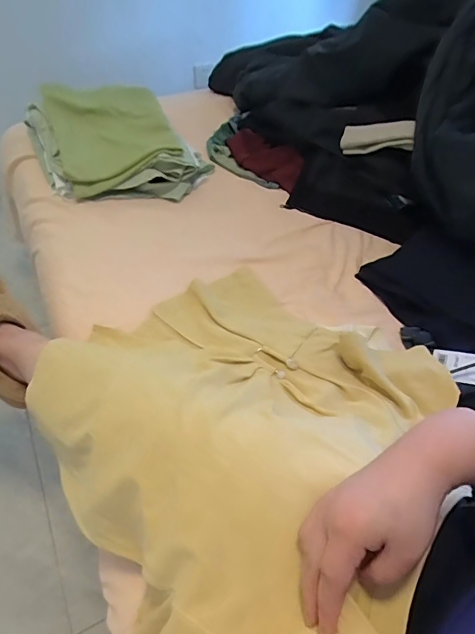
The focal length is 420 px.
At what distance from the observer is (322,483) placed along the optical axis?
380 millimetres

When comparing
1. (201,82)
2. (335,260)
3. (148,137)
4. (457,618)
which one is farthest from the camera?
(201,82)

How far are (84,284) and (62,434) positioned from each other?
1.021ft

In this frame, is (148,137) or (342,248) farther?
(148,137)

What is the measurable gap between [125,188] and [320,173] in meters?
0.426

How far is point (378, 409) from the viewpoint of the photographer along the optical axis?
573 mm

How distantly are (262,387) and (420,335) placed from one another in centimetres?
31.2

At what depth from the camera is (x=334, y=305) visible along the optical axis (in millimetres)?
744

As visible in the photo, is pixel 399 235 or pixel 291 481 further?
pixel 399 235

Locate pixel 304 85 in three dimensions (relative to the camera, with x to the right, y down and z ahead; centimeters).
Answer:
(15.8, -54.1, 99.0)

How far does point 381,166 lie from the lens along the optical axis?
889mm

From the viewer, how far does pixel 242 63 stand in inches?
46.12

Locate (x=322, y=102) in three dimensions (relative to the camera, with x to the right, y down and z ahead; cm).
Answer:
(19.0, -47.7, 94.1)

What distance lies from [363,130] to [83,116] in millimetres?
644

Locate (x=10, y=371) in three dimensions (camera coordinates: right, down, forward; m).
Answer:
(-0.370, 0.088, 0.688)

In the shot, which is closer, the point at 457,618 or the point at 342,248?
the point at 457,618

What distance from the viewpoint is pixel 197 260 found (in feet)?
2.595

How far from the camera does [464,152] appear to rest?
0.693 metres

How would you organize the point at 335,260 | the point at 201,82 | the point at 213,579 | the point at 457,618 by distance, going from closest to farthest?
the point at 457,618, the point at 213,579, the point at 335,260, the point at 201,82

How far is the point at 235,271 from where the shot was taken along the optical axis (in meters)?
0.786

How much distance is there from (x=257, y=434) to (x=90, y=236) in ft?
1.973

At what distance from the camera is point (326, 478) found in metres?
0.385

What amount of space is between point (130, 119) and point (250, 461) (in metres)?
0.928
